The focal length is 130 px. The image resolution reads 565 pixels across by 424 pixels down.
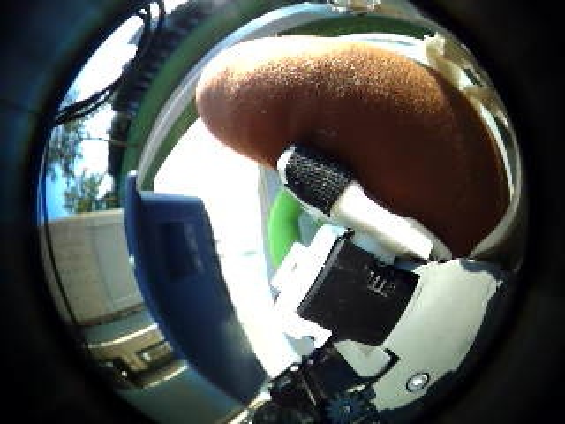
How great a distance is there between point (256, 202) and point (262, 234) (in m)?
0.031

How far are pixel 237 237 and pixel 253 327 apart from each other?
0.436ft

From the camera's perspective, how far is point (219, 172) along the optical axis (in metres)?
0.154

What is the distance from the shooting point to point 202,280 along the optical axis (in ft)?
0.414

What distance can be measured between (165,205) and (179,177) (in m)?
0.142

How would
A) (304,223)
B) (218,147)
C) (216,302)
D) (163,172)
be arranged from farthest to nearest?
1. (163,172)
2. (218,147)
3. (216,302)
4. (304,223)

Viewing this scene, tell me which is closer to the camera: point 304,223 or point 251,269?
point 304,223

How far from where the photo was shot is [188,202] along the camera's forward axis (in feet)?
0.440

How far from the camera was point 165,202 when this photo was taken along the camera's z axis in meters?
0.109

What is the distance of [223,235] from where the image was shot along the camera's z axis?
154mm

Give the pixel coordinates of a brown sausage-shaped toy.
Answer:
(380, 115)

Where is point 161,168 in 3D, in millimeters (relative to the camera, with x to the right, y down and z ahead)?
(-329, -108, 276)

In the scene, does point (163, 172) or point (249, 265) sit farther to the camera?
point (163, 172)

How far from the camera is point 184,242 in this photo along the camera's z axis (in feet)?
0.564

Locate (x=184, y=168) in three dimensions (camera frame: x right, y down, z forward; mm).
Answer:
(-175, -71, 201)

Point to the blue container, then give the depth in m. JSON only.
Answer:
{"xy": [180, 292], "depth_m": 0.098}

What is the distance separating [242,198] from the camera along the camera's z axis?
0.137 meters

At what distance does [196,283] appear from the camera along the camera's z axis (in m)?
0.118

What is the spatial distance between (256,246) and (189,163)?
0.602 feet
